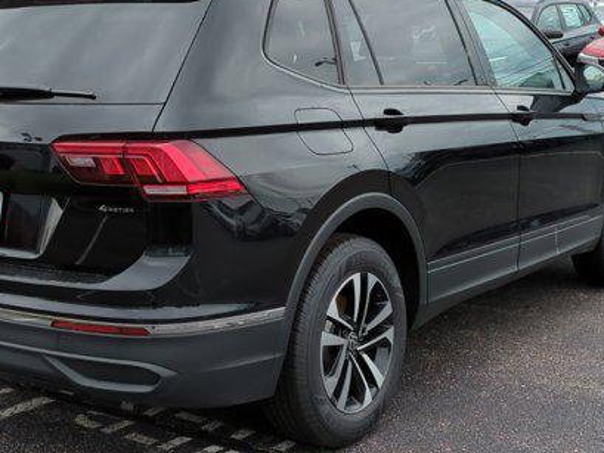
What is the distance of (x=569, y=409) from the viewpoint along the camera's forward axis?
397 cm

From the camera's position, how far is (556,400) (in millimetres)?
4062

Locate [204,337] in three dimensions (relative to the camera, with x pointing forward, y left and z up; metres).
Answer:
(3.02, 0.30, -0.34)

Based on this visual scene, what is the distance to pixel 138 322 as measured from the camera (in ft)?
9.70

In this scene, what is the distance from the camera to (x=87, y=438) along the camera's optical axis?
370cm

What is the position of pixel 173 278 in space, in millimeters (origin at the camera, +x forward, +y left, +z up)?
(2962, 386, -155)

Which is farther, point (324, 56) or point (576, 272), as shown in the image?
point (576, 272)

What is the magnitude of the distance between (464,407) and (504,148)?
119cm

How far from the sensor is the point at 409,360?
14.9 ft

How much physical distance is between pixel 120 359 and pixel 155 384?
133 mm

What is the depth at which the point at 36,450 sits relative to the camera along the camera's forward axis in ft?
11.8

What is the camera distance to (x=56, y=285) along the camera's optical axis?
306 cm

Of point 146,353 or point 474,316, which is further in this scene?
point 474,316

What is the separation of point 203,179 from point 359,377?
3.61 feet

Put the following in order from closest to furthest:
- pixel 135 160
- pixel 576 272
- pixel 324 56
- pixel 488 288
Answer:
pixel 135 160 → pixel 324 56 → pixel 488 288 → pixel 576 272

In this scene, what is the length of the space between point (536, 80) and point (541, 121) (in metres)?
0.30

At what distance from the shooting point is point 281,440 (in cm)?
369

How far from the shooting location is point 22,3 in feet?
11.9

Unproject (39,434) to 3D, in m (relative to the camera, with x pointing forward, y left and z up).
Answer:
(3.75, 1.00, -0.79)

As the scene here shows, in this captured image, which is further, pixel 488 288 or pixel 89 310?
pixel 488 288

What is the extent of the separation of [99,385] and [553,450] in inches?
64.6

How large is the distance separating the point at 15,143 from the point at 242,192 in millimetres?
754

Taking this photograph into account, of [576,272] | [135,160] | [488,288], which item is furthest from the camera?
[576,272]
